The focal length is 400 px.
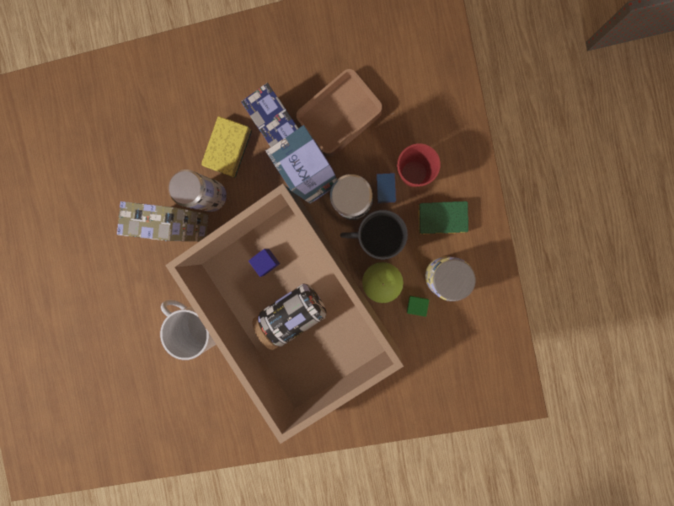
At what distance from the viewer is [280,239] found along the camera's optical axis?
829mm

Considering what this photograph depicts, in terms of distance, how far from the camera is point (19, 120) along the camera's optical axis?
879mm

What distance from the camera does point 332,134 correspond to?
2.677 feet

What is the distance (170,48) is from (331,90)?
1.164ft

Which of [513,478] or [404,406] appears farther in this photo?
[513,478]

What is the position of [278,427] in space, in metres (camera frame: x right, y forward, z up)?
(-0.105, 0.720, -0.311)

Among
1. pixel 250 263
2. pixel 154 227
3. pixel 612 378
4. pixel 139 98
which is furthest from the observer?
pixel 612 378

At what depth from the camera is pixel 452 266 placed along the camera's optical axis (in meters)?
0.71

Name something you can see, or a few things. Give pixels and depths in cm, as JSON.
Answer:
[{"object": "cup", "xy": [418, 165], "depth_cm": 80.1}, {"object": "box", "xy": [269, 115], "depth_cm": 75.0}, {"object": "block", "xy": [386, 188], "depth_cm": 77.9}, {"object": "sponge", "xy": [443, 218], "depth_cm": 77.8}]

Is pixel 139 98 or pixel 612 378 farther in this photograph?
pixel 612 378

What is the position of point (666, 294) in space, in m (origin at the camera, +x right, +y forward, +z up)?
(1.221, 1.492, -0.154)

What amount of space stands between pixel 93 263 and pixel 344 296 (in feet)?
1.79

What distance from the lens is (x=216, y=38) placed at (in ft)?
2.75

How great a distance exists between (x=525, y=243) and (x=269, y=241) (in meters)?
1.11

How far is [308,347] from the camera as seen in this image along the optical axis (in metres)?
0.83

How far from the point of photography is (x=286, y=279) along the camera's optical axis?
0.83 metres

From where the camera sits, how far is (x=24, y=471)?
0.89m

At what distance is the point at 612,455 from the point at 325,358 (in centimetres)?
138.2
